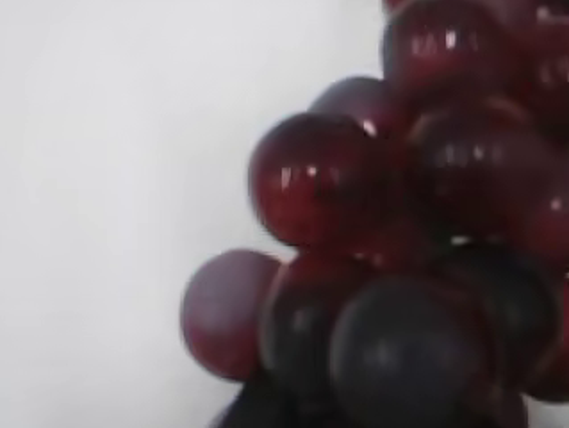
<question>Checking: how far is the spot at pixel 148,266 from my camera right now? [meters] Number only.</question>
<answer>0.21</answer>
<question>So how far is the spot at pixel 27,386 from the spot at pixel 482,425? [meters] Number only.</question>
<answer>0.14</answer>
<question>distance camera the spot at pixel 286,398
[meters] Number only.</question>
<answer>0.11</answer>
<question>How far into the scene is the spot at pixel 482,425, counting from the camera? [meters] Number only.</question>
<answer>0.10</answer>
